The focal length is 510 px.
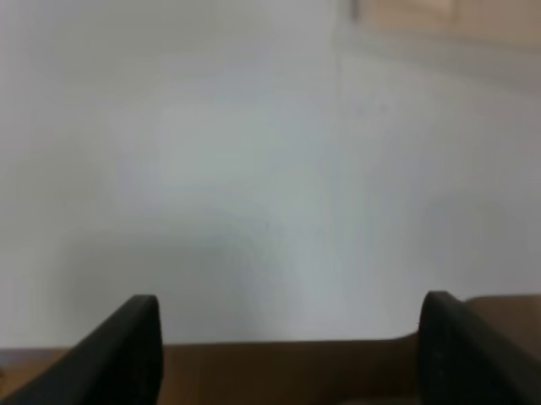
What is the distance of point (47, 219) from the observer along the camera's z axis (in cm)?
32.1

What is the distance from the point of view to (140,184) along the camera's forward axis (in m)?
0.325

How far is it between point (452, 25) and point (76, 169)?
25.8 cm

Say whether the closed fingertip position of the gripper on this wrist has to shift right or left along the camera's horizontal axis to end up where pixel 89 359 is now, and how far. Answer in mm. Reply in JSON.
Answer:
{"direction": "left", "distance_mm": 36}

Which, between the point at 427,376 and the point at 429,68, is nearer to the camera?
the point at 427,376

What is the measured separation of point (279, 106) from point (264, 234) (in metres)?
0.084

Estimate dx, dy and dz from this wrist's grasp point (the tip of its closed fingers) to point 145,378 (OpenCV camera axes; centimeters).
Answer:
(-3.1, 0.7, -1.3)

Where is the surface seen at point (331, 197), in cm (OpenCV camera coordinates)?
(3.6, -0.5, 32.3)

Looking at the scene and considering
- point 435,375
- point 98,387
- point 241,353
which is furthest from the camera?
point 241,353

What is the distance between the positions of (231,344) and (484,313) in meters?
0.152

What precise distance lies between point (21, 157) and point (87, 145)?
0.042 metres

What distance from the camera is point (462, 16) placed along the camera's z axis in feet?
1.096

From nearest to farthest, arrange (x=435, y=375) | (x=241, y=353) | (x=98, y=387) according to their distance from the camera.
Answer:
(x=98, y=387) < (x=435, y=375) < (x=241, y=353)

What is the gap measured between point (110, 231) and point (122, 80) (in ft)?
0.326

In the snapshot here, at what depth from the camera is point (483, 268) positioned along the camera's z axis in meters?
0.313

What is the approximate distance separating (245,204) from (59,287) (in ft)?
0.404

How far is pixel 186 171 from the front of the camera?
1.071 ft

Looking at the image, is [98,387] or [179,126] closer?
[98,387]

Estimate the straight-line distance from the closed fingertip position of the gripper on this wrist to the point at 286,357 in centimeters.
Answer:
18.8

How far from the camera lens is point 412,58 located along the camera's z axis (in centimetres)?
33.4

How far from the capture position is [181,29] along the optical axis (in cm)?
34.1

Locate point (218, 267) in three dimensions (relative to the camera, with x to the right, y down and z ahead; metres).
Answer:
(-0.035, 0.038, 0.317)

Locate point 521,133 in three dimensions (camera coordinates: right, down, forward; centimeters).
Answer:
(15.5, -4.6, 32.7)

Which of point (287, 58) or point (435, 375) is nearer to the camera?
point (435, 375)

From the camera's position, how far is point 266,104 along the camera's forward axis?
1.091 ft

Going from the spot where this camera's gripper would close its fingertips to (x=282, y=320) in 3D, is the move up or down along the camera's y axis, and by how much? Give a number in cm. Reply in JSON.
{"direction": "down", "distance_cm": 3.9}

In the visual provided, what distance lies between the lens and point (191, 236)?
320mm
